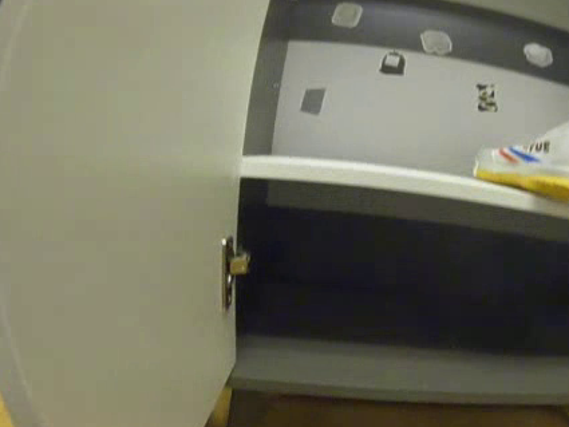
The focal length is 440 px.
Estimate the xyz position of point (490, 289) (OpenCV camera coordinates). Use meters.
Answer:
(0.307, 0.121, 0.577)

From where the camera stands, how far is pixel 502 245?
0.57m

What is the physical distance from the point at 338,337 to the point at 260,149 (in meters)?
0.25

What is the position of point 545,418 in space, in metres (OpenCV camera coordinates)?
(0.357, 0.307, 0.442)

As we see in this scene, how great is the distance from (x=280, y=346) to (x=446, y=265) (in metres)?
0.30

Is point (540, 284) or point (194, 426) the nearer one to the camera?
point (194, 426)

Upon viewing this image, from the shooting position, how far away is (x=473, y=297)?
1.836 feet

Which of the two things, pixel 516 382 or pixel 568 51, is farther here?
pixel 568 51

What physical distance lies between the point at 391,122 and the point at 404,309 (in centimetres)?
28.0

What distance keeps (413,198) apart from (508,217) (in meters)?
0.14

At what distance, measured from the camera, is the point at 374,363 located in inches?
15.23

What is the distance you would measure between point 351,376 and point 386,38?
1.585 ft

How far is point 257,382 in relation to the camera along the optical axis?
0.36 metres

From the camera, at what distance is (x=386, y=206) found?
57.8 centimetres

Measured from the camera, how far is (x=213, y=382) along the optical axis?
12.11 inches

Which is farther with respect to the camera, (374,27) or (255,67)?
(374,27)

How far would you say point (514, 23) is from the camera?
1.676 ft

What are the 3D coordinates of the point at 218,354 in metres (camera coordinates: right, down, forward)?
(-0.056, 0.124, 0.323)

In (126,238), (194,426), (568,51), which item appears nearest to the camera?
(126,238)

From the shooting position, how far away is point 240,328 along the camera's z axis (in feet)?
1.48

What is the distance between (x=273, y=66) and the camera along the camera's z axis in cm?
45.9

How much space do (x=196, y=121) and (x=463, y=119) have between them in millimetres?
419

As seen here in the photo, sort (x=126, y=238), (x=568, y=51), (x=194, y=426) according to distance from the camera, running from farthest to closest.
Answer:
(x=568, y=51) > (x=194, y=426) > (x=126, y=238)
